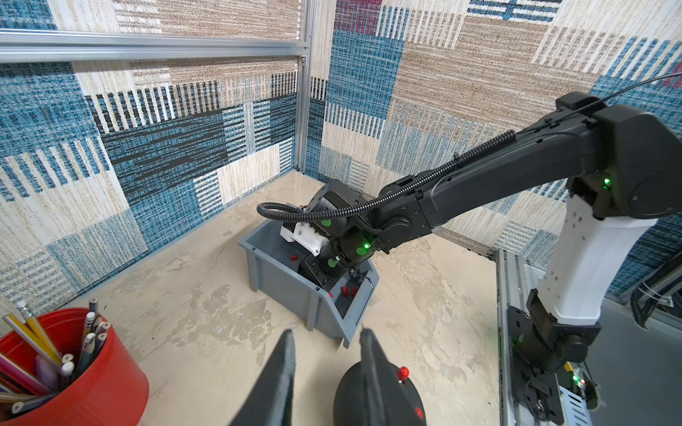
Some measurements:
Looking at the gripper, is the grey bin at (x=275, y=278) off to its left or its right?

left

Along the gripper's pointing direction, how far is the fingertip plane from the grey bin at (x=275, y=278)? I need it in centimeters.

approx. 27.7 centimeters

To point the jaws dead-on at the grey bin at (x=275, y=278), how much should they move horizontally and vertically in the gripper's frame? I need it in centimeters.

10.0 centimeters to the left, then 22.4 centimeters down

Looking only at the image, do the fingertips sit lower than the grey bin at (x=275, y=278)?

yes

